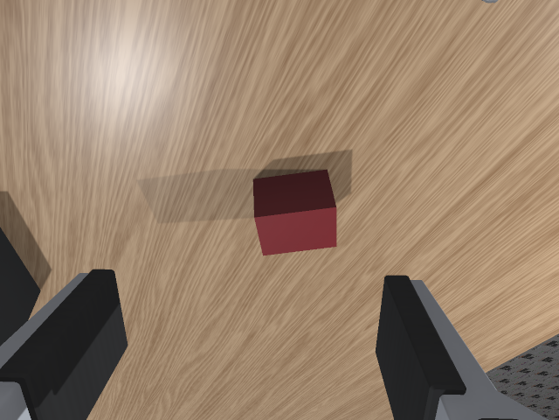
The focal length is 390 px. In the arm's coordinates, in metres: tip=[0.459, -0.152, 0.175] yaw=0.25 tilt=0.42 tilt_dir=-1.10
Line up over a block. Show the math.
Block: pixel (294, 213)
Going straight down, the gripper lands at: (246, 83)
Offset right in the image ≈ 0.021 m
Offset up in the image ≈ -0.058 m
Image right, in the arm's axes = (cos(yaw), sin(yaw)) = (cos(0.25), sin(0.25)) = (0.969, 0.247)
Image up, in the arm's axes = (-sin(yaw), cos(yaw)) = (-0.247, 0.969)
Move = offset right · image right + offset up · image up = 0.021 · (0.969, 0.247) + (-0.058) · (-0.247, 0.969) = (0.035, -0.051) m
Goal = tip + move = (0.459, -0.152) + (0.035, -0.051) = (0.494, -0.203) m
Length of the move = √(0.035² + (-0.051)²) = 0.062 m
Lined up to begin with (within 0.02 m)? 0.062 ≥ 0.02, so no
